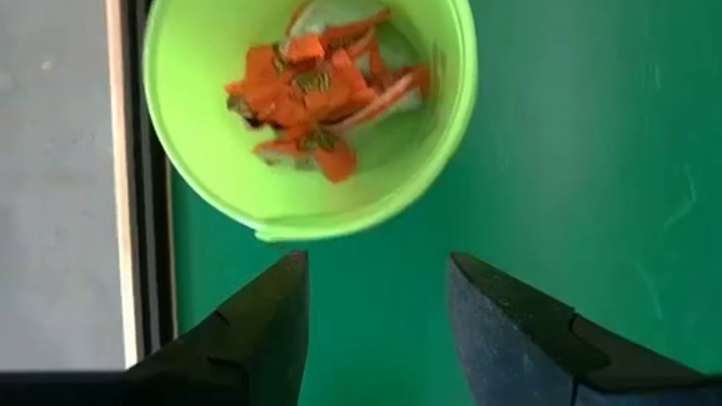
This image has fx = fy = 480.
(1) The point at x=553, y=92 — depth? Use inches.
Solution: 11.8in
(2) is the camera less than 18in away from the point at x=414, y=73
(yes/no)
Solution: yes
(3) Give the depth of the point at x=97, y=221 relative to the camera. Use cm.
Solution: 128.1cm
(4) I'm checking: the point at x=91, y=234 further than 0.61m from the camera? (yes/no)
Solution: yes
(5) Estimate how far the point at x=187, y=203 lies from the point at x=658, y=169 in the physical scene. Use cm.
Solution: 30.8cm
